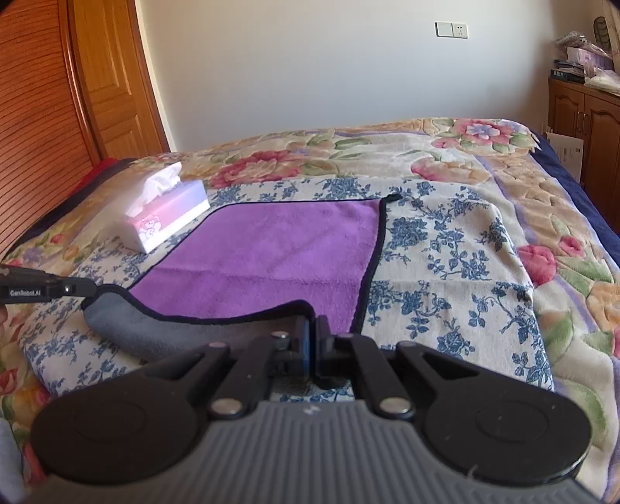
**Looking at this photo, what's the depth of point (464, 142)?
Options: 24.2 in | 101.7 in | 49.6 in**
24.2 in

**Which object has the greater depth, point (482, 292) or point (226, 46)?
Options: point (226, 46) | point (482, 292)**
point (226, 46)

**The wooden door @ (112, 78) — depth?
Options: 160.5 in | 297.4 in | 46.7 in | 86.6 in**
46.7 in

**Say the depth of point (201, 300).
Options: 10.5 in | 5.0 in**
10.5 in

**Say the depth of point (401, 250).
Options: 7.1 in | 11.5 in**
11.5 in

